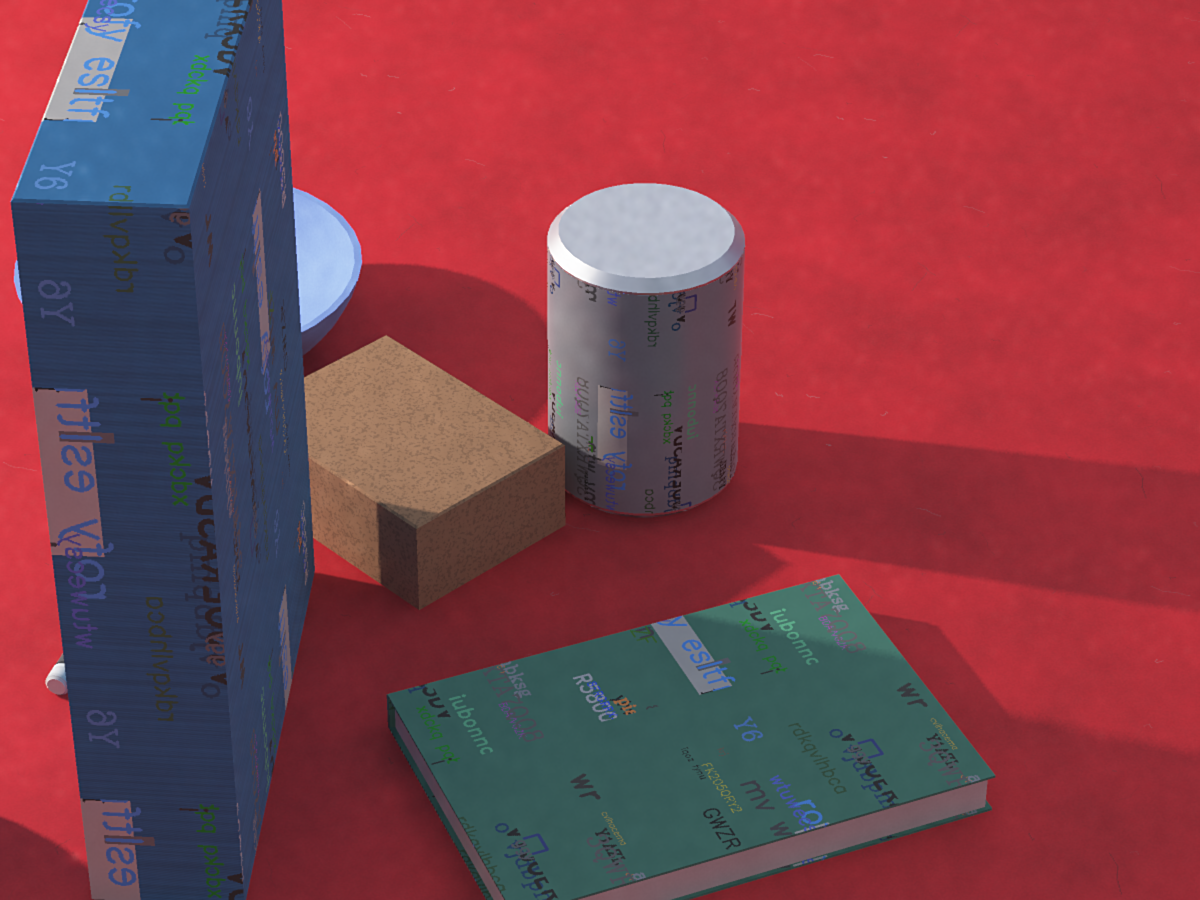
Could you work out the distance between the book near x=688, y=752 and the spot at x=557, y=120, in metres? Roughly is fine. About 0.5 m, straight-line.
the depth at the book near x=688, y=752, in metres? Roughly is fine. I'd estimate 1.1 m.
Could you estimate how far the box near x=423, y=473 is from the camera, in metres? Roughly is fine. I'd say 1.2 m.
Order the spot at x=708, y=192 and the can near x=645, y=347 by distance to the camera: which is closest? The can near x=645, y=347 is closer.
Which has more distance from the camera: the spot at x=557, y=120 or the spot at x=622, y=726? The spot at x=557, y=120 is deeper.
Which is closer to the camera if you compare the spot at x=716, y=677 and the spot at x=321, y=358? Should be the spot at x=716, y=677.
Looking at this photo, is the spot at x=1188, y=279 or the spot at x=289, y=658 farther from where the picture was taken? The spot at x=1188, y=279 is the more distant one.
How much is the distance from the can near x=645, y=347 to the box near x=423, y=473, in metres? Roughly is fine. 0.1 m
